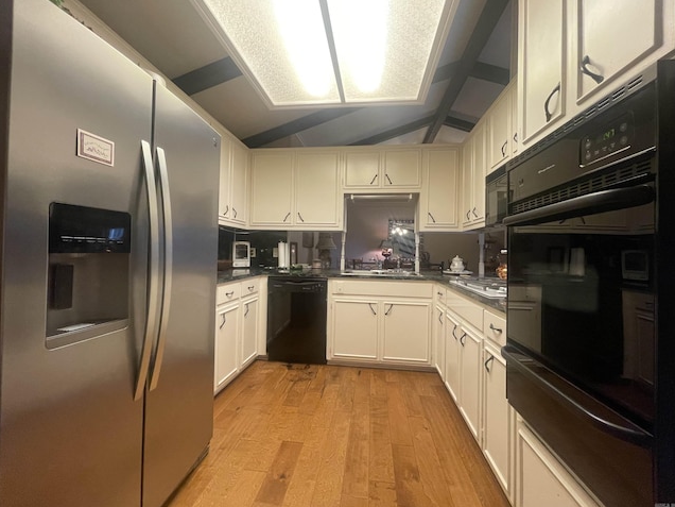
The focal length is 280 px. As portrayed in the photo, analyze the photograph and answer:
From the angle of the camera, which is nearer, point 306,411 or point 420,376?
point 306,411

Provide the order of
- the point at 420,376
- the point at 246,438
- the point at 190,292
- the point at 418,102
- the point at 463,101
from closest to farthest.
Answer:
the point at 190,292, the point at 246,438, the point at 418,102, the point at 420,376, the point at 463,101

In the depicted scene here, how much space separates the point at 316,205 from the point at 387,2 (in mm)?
1970

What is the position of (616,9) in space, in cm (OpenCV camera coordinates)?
(68, -59, 68)

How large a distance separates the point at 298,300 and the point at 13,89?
232 centimetres

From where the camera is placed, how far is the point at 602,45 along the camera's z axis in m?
0.72

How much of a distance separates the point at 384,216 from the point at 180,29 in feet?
8.27

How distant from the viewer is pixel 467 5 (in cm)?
183

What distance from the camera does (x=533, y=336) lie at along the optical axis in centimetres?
93

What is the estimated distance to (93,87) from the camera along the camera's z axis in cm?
79

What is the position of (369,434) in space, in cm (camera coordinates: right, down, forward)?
(20, 109, 170)

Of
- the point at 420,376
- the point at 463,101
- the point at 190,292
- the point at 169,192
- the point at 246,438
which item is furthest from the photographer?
the point at 463,101

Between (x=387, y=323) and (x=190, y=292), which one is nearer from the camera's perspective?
(x=190, y=292)

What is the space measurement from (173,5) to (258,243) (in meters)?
2.26

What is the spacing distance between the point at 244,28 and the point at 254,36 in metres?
0.06

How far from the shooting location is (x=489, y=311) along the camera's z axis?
4.49ft

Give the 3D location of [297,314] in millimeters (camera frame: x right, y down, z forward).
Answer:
(-390, 596, 2753)

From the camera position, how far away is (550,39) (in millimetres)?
928

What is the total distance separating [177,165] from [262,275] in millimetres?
1742

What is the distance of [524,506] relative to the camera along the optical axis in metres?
1.01

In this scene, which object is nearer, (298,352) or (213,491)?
(213,491)

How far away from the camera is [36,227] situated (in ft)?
2.18

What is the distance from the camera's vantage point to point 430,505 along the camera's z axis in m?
1.23
